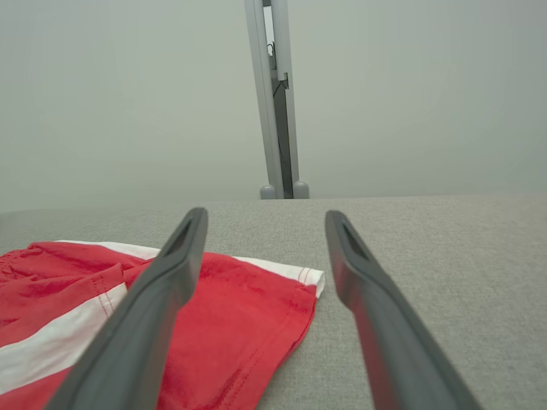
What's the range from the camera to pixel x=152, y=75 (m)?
Roughly 0.677 metres

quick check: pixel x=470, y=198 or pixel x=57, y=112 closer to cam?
Pixel x=470, y=198

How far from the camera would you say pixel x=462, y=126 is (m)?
Roughly 0.634 metres

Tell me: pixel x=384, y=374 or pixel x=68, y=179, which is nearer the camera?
Pixel x=384, y=374

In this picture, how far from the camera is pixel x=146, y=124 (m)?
Roughly 0.726 metres

